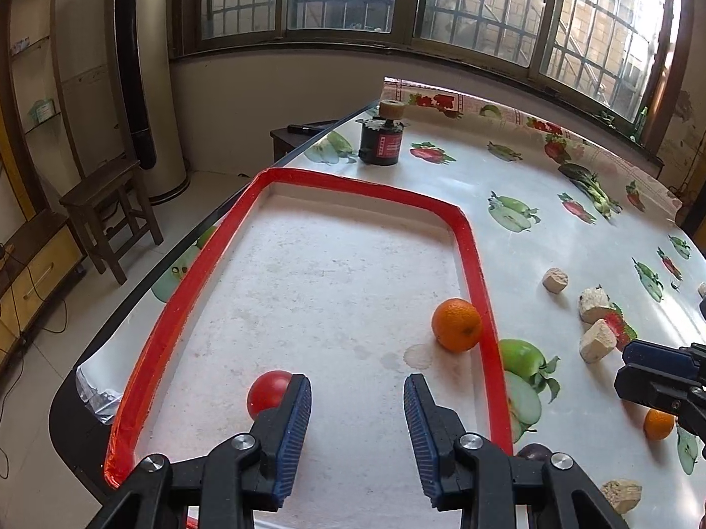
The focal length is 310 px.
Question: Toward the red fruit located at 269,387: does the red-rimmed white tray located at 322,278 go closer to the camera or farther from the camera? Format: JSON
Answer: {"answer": "closer"}

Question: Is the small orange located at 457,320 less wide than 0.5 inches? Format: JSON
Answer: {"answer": false}

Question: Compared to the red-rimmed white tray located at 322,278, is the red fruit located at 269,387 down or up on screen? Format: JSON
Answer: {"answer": "down"}

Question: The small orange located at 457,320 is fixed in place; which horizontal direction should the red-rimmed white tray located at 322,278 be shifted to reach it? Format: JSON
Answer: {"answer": "right"}

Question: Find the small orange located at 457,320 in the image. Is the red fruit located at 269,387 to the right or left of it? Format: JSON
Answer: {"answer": "left"}

